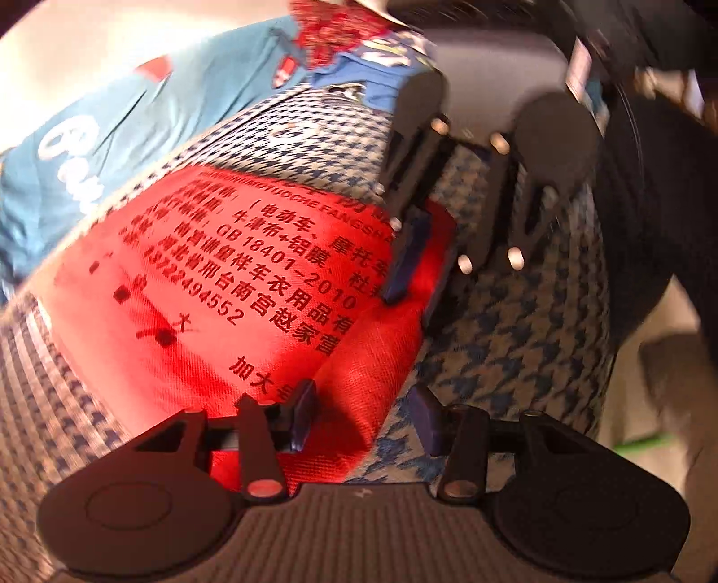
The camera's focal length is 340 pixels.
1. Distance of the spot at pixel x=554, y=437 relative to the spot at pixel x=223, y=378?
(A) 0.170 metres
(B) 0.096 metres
(A) 0.170 metres
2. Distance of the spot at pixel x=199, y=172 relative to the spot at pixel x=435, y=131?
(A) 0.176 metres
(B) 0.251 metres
(B) 0.251 metres
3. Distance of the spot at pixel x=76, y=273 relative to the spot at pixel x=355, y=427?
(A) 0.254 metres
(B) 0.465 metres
(A) 0.254 metres
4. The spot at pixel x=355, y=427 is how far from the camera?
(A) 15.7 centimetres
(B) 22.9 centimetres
(A) 15.7 centimetres
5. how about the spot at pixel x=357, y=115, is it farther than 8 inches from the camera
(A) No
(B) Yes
(B) Yes
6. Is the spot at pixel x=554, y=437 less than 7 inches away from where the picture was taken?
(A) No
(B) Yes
(B) Yes
